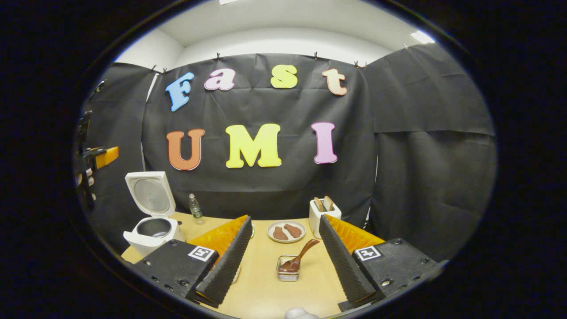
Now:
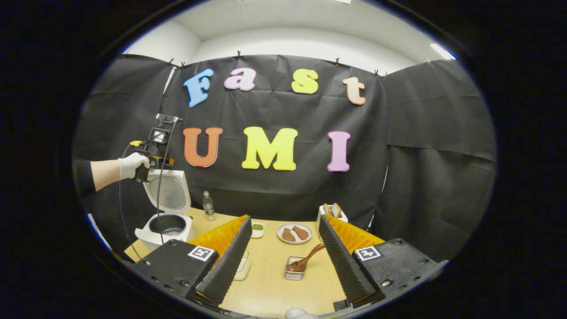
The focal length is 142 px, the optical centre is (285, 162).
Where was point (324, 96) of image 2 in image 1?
[304, 89]
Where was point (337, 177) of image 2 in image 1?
[326, 169]
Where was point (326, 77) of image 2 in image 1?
[305, 71]
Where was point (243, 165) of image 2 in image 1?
[228, 164]
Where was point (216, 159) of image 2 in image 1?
[200, 161]
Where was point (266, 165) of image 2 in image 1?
[250, 163]
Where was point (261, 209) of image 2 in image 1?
[250, 208]
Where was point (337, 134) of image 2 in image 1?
[320, 125]
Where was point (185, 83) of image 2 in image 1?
[167, 88]
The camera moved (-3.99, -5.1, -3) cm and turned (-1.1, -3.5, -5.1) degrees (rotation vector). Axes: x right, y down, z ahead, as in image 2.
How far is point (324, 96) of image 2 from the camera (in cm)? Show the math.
In image 1: (304, 89)
Lens distortion: too large to triangulate
Depth by eye ~ 90.3 cm
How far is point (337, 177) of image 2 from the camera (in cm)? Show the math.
In image 1: (326, 169)
Lens distortion: small
Corrected for the turn = (326, 169) rotated by (1.1, 3.5, 5.1) degrees = (335, 170)
Disparity in y = 170 - 177 = -7 px, too small to triangulate
Depth by eye ~ 93.5 cm
